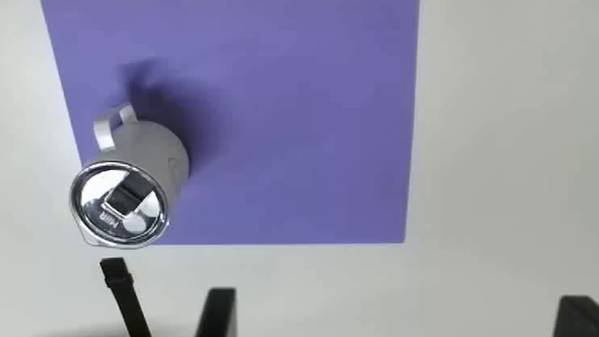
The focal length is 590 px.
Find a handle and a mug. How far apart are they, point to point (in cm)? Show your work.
Handle: at (121, 115), depth ≈ 53.3 cm
Mug: at (125, 189), depth ≈ 50.4 cm
Difference in the image plane ≈ 7.1 cm
Depth difference = 53.3 − 50.4 = 2.9 cm
Total distance = √(difference in the image plane² + depth difference²) = √(7.1² + 2.9²) = 7.7 cm
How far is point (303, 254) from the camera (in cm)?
64.8
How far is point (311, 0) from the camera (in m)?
0.505
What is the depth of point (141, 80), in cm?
55.0
